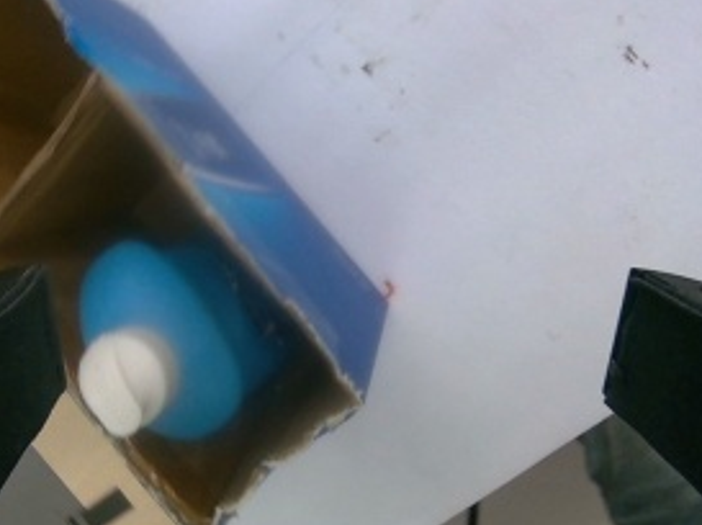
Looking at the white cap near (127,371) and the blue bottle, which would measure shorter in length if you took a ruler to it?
the white cap
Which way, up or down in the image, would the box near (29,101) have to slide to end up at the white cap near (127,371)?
down
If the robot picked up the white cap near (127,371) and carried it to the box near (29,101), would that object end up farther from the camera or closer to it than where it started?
farther
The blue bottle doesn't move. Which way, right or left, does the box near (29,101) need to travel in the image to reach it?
right
